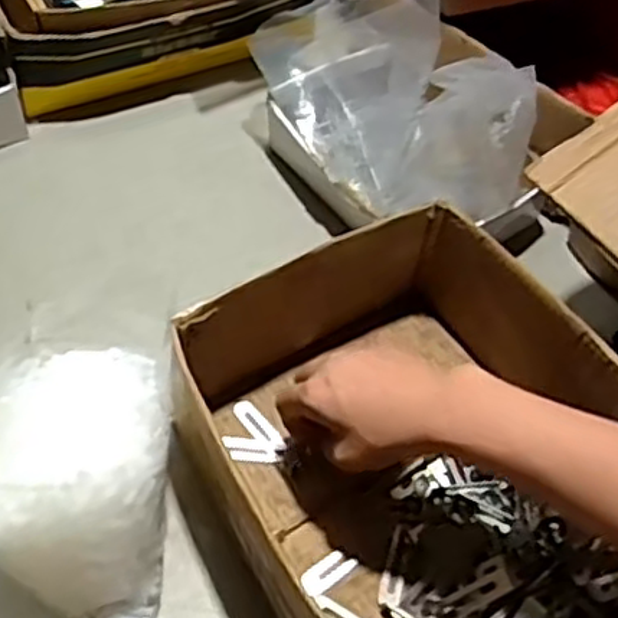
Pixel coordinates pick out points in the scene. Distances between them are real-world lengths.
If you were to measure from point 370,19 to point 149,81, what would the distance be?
257 mm

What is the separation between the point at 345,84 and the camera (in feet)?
2.796

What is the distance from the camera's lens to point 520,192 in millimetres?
724

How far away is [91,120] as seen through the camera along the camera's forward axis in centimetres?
87.1

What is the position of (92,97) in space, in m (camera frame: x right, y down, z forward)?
(-0.229, -0.224, 0.859)

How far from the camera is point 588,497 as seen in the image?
467 mm

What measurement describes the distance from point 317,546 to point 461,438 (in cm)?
16.7

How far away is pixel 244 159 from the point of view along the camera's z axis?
2.774 ft

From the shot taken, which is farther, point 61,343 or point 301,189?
point 301,189

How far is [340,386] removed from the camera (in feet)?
1.803

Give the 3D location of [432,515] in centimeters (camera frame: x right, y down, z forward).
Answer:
(8.8, 14.4, 61.8)

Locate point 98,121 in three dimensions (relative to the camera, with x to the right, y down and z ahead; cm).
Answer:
(-22.5, -20.1, 87.2)

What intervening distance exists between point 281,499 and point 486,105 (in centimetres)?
36.4

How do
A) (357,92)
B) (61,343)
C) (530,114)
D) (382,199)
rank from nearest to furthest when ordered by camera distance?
(61,343), (530,114), (382,199), (357,92)

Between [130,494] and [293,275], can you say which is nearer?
[130,494]

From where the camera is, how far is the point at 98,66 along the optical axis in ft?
2.703

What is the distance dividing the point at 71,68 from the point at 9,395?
38.1cm

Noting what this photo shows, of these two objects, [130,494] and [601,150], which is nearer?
[130,494]

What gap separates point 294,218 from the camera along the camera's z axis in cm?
79.4

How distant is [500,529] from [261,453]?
7.05 inches

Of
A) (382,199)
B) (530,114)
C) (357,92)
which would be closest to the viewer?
(530,114)

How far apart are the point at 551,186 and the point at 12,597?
473mm

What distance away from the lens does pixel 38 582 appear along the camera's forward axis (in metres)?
0.547
